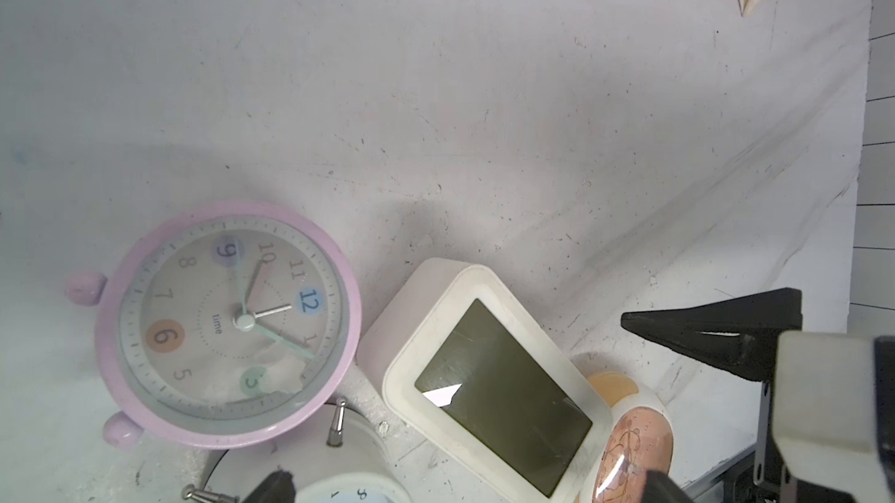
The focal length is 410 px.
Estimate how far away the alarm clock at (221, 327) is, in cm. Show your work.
Actual span ~ 8.3 cm
Edge pixels: (191, 211), (251, 443)
Span in pixels = sqrt((251 - 191)**2 + (443 - 211)**2) = 240 px
Depth = focal length * actual span / span in pixels = 410 * 8.3 / 240 = 14.2 cm
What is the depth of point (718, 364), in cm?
22.6
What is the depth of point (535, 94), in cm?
25.3
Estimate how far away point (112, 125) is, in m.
0.149
